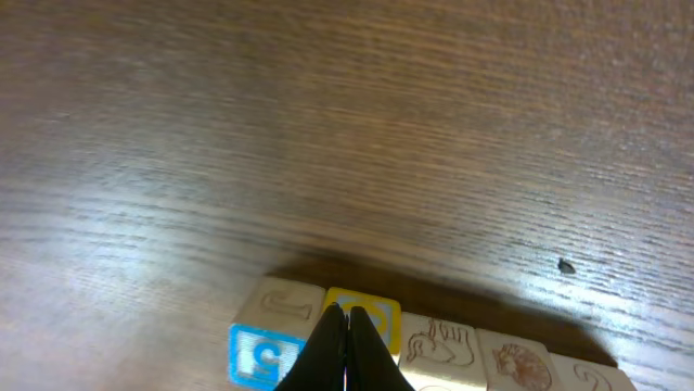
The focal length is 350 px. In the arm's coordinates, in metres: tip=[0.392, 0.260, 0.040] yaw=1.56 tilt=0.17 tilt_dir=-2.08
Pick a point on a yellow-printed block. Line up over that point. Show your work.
Yellow-printed block: at (382, 307)
Where the gripper would land: (361, 243)
Offset right in the image: about 0.009 m
Offset up in the image: about -0.022 m
Image right, in the arm's axes = (cos(yaw), sin(yaw)) = (cos(1.56), sin(1.56)) = (0.011, 1.000)
Image up, in the arm's axes = (-sin(yaw), cos(yaw)) = (-1.000, 0.011)
Move = offset right * image right + offset up * image up = 0.009 * (0.011, 1.000) + (-0.022) * (-1.000, 0.011) = (0.022, 0.009) m
Target = tip + move = (0.392, 0.260) + (0.022, 0.009) = (0.414, 0.269) m
Length of the move = sqrt(0.022^2 + 0.009^2) = 0.024 m
Lined up before moving (within 0.02 m)? 0.024 >= 0.02, so no
